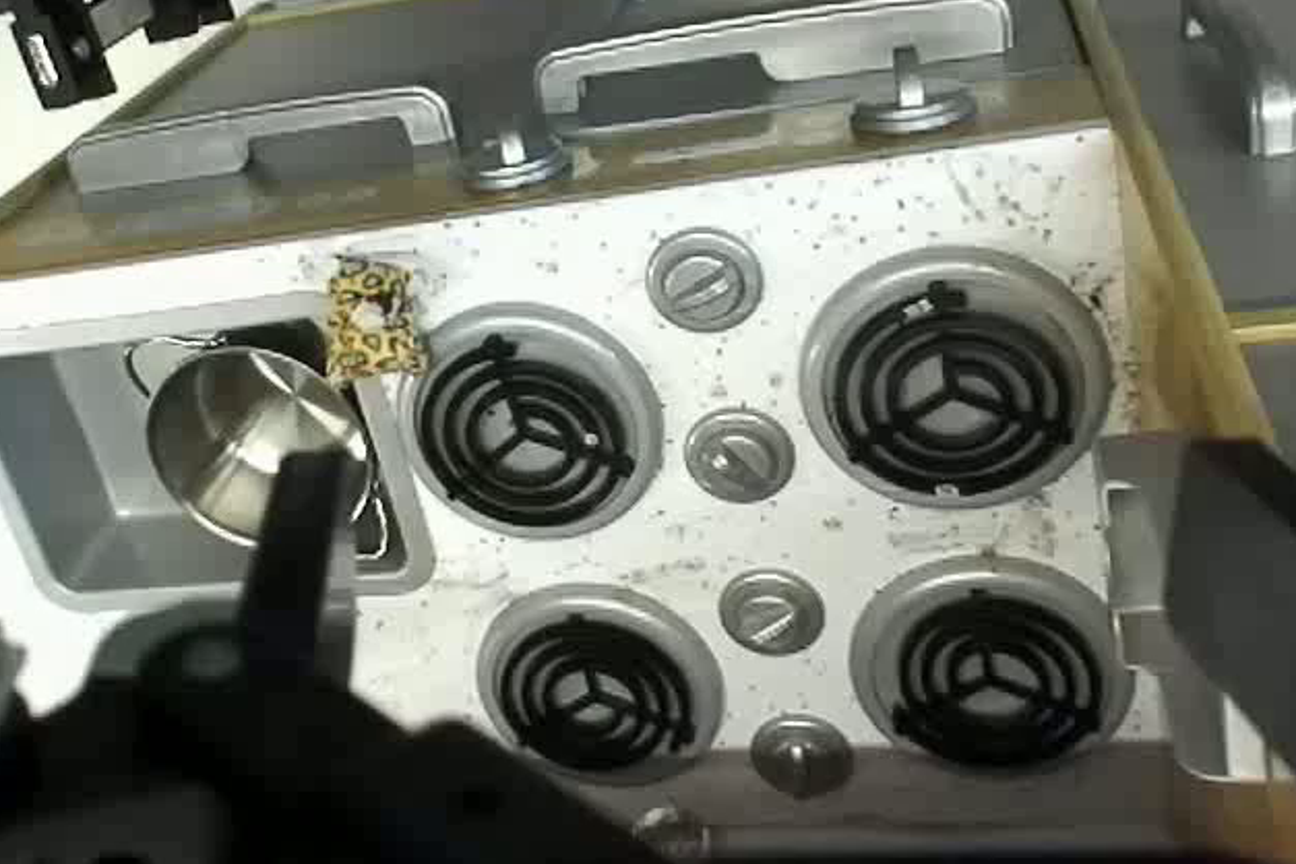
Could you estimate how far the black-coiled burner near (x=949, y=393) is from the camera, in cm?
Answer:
67.8 centimeters.
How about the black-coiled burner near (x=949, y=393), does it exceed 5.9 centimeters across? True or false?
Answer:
True
